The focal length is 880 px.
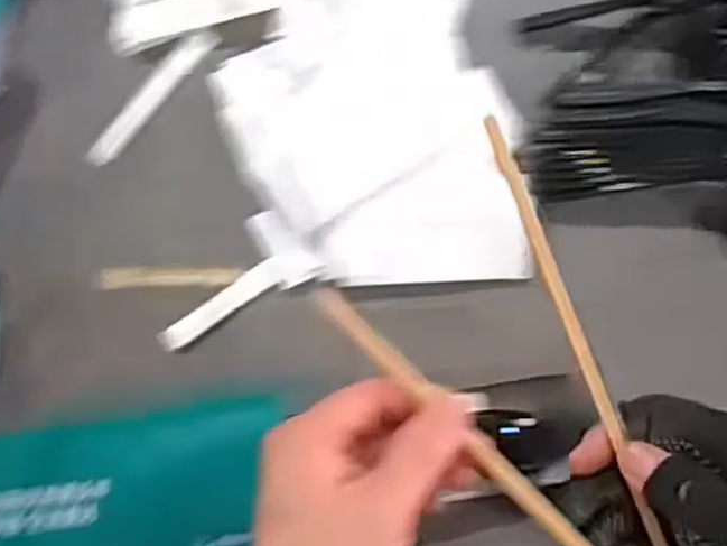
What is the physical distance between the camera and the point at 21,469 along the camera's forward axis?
1.520ft

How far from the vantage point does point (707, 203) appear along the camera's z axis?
1.507ft

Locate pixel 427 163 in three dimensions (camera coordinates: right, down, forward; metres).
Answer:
(0.032, -0.057, 0.471)

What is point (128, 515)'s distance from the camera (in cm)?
48.5

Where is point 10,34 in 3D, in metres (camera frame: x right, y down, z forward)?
(-0.197, -0.131, 0.485)

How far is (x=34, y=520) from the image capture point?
442 millimetres

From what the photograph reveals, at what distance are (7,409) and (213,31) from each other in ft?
0.80

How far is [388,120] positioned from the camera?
0.47 m

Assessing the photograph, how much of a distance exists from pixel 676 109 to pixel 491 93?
92mm

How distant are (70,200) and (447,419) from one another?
27.3 cm

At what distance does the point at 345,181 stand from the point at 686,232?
0.581 ft

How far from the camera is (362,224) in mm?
471

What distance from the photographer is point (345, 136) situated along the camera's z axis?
1.523 feet

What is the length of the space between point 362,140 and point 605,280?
0.486 feet

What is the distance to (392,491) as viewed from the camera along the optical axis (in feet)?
1.08

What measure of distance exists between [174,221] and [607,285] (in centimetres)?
24.2

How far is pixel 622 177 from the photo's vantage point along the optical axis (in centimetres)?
46.4

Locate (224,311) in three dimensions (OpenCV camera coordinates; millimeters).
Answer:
(-77, 21, 477)
